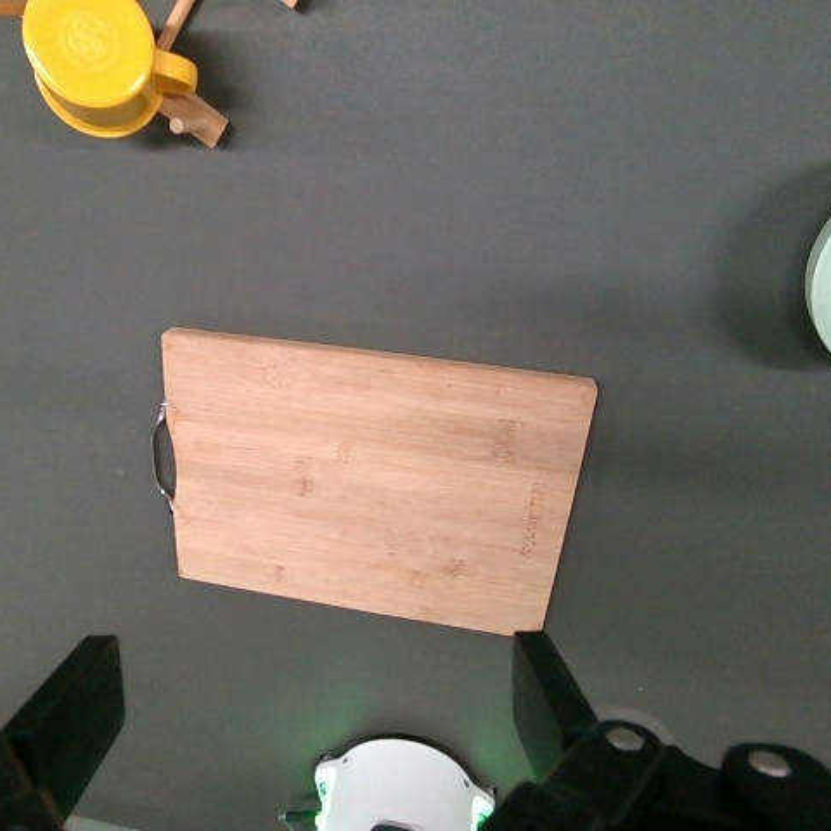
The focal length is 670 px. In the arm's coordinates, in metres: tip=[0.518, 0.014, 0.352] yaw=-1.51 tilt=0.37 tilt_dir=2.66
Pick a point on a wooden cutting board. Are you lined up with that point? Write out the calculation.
Wooden cutting board: pixel (381, 483)
Going straight down, the gripper lands at: (442, 317)
Offset right in the image ≈ -0.043 m
Offset up in the image ≈ -0.135 m
Image right, in the arm's axes = (cos(yaw), sin(yaw)) = (cos(-1.51), sin(-1.51)) = (0.061, -0.998)
Image up, in the arm's axes = (-sin(yaw), cos(yaw)) = (0.998, 0.061)
Move = offset right × image right + offset up × image up = -0.043 × (0.061, -0.998) + (-0.135) × (0.998, 0.061) = (-0.137, 0.035) m
New position = tip + move = (0.518, 0.014) + (-0.137, 0.035) = (0.381, 0.049) m
Length of the move = √((-0.137)² + 0.035²) = 0.141 m
Lined up (within 0.02 m)? 0.141 ≥ 0.02, so no
